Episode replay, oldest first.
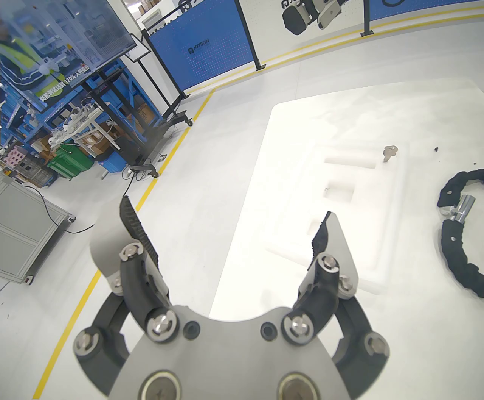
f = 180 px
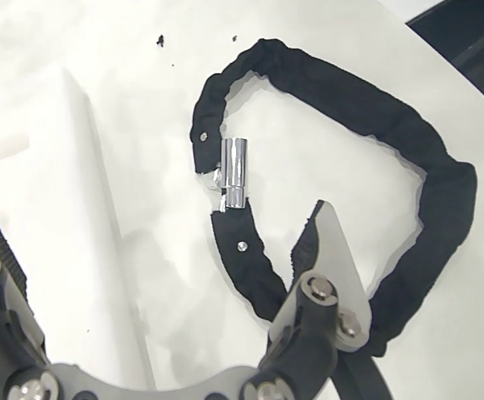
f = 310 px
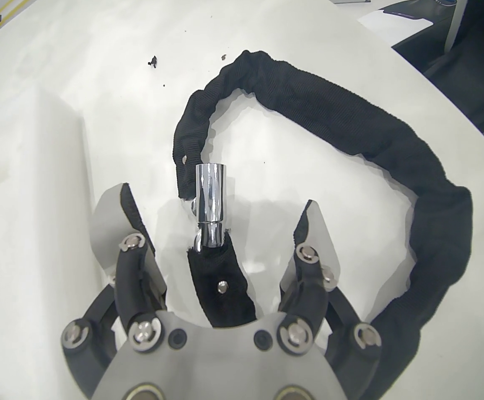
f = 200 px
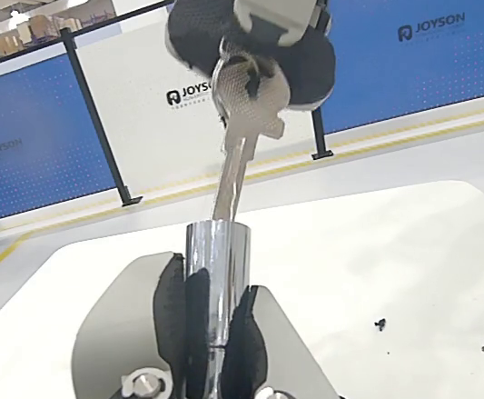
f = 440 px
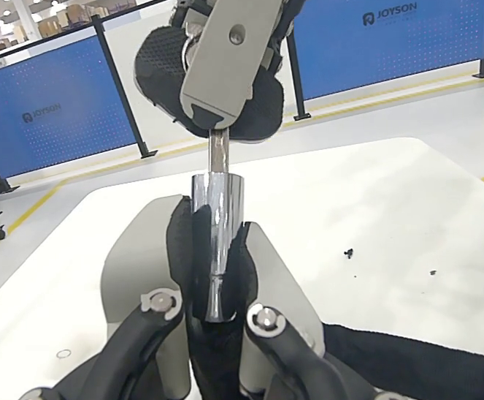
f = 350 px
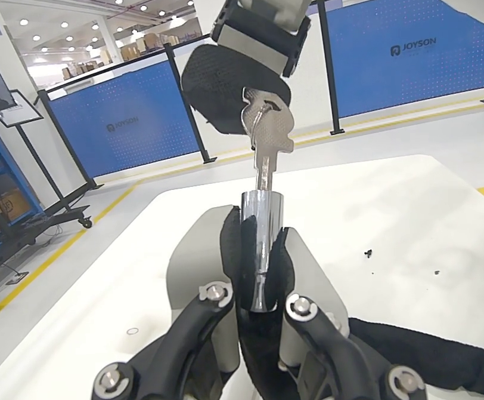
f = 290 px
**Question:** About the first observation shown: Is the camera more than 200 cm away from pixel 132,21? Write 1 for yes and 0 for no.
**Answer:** 1

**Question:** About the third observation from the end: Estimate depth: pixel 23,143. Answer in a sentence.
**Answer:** Pixel 23,143 sits about 314 cm away.

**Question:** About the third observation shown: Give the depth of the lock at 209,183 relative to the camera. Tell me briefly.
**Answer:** Close to 12 cm.

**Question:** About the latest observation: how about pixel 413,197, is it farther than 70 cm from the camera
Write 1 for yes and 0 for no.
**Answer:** 0

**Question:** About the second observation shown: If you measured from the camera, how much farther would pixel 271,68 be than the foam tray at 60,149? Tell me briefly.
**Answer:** Just about 4 cm.

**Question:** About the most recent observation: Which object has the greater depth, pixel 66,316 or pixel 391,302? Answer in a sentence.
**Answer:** My answer is pixel 66,316.

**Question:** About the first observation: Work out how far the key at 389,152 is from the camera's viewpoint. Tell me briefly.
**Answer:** Close to 34 cm.

